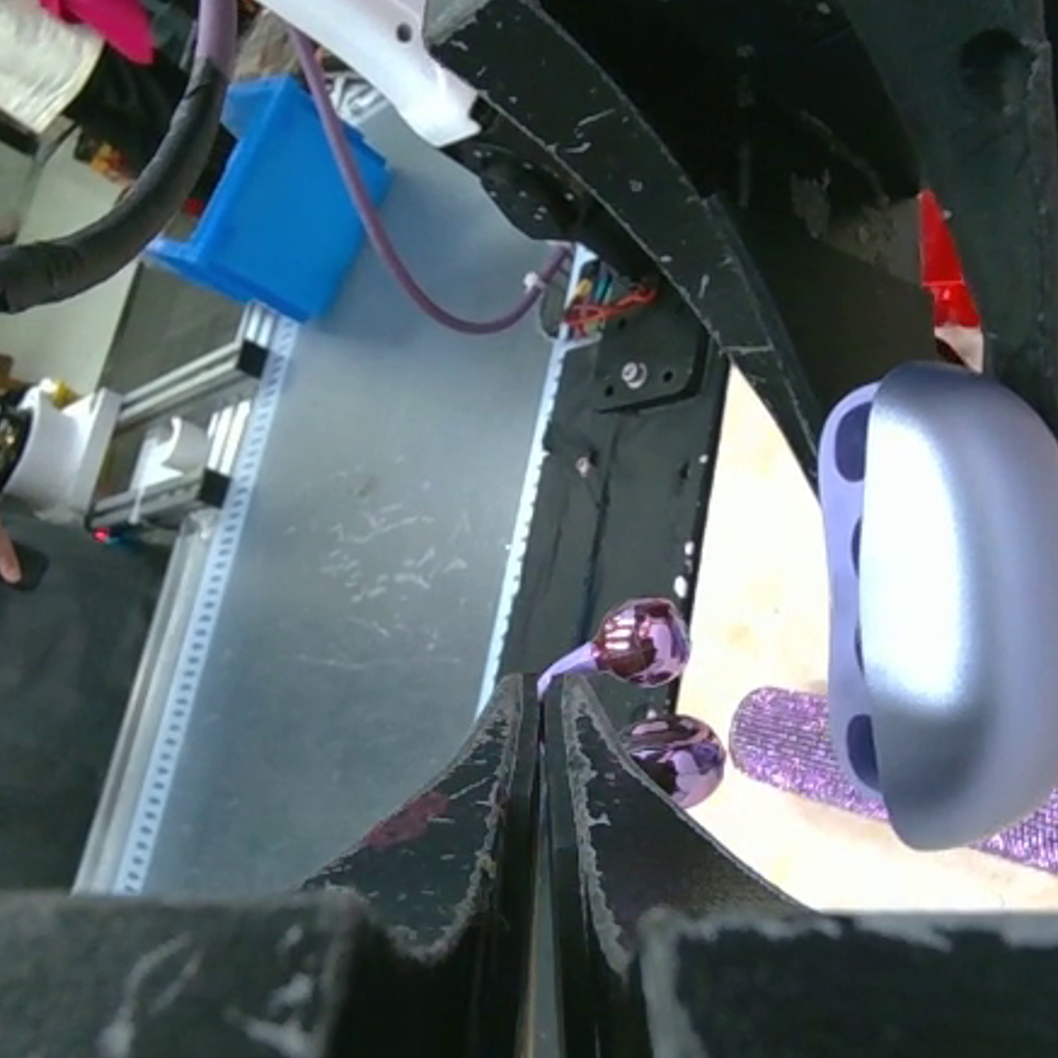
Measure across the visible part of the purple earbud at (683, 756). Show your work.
Physical size ≈ 1.5 cm
Endpoints: (646, 719), (715, 787)
Size in the image = √((715 - 646)² + (787 - 719)²) = 97 px
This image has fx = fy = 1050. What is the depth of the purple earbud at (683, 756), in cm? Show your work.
Depth = focal length × physical size / size in the image = 1050 × 1.5 / 97 = 16.2 cm
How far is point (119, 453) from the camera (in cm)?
107.9
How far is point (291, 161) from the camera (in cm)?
80.5
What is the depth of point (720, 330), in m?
0.165
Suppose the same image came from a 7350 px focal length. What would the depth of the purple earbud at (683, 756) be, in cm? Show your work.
Depth = focal length × physical size / size in the image = 7350 × 1.5 / 97 = 113.7 cm
